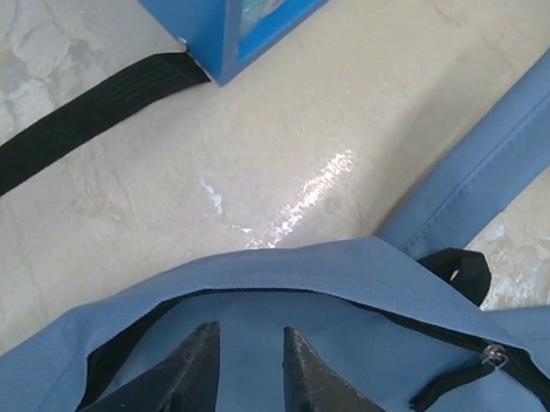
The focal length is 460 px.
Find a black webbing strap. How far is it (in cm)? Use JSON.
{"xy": [157, 76], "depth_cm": 28.6}
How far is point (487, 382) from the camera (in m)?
0.23
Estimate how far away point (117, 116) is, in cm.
28.6
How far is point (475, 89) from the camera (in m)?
0.33
